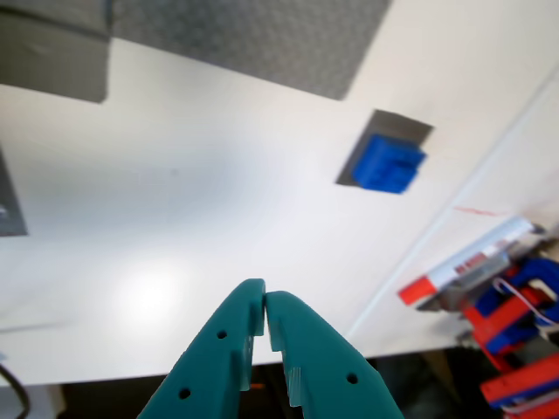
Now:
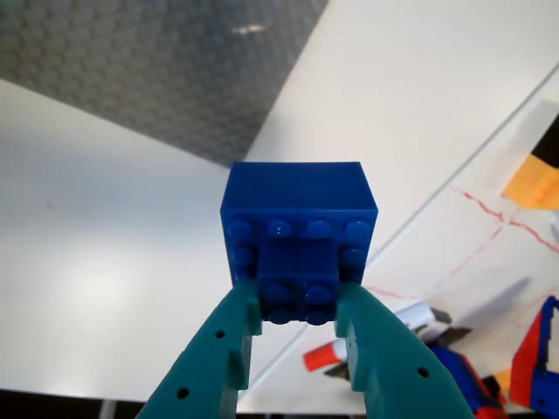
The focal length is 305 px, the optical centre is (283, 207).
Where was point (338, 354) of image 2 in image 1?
[434, 283]
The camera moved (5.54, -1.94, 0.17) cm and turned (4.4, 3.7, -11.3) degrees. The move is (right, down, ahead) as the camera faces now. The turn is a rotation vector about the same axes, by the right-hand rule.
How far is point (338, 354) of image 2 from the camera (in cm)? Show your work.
Match in image 1: (434, 283)
Lens distortion: small
Without the rotation = (434, 283) rotated by (-4.4, -3.7, 11.3) degrees = (394, 332)
Shift in x = 394 − 338 = 56 px
Pixels from centre = 394 − 283 = 111 px
Depth = (focal length × move right − pixels from centre × move ahead) / shift = (305 × 5.54 − 111 × 0.17) / 56 = (1689.7 − 18.87) / 56 = 1670.83 / 56 = 29.8 cm
